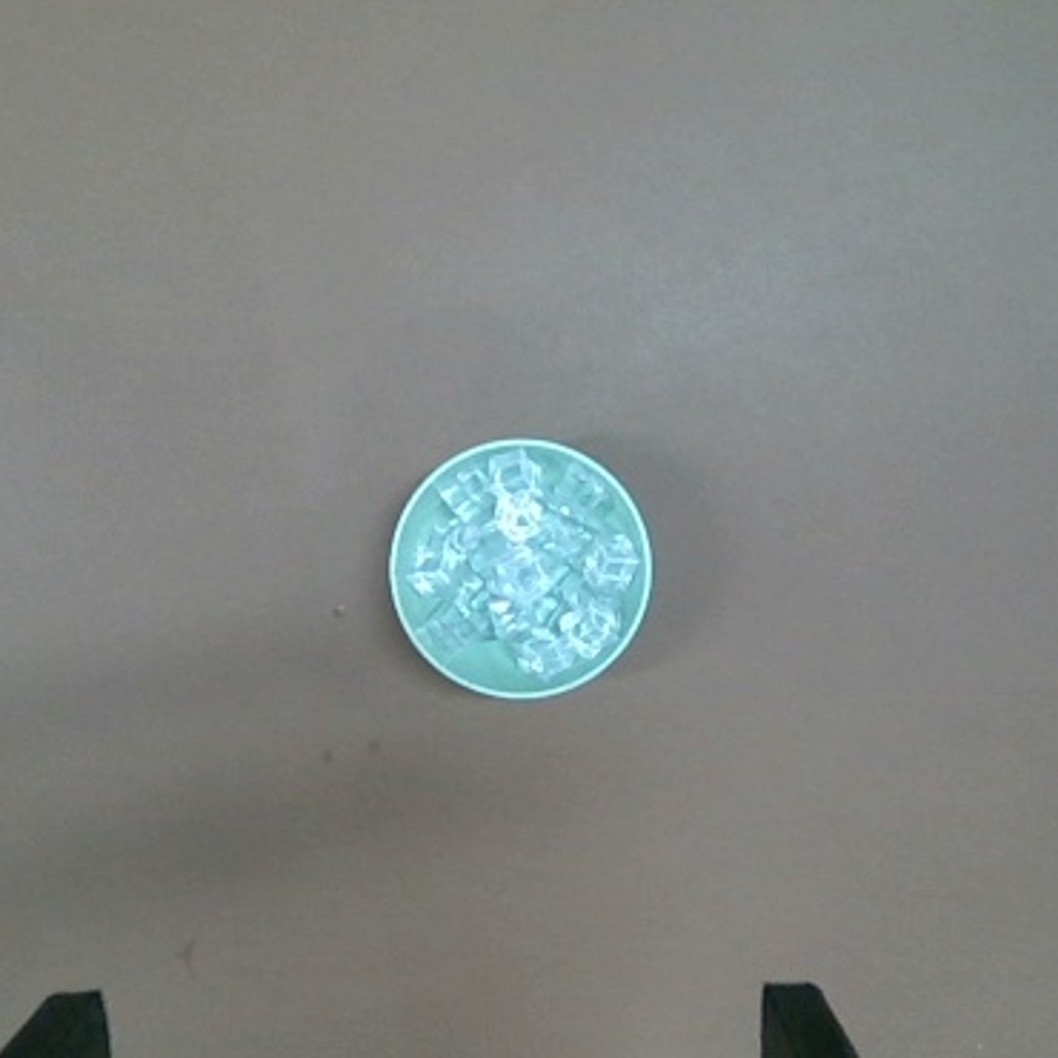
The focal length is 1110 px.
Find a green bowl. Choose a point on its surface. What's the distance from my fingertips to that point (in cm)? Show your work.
Where the fingertips would meet: at (436, 1008), depth ≈ 16.4 cm
Green bowl: at (487, 670), depth ≈ 59.3 cm
Forward = object depth - fingertip depth = 59.3 - 16.4 = 42.9 cm
Right of the fingertips ≈ -0.1 cm
Down from the fingertips ≈ -2.5 cm
Straight-line distance = sqrt(forward^2 + right^2 + down^2) = sqrt(42.9^2 + (-0.1)^2 + (-2.5)^2) = 43.0 cm
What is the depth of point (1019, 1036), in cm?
65.7
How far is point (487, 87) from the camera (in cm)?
58.4
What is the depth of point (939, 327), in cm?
59.7
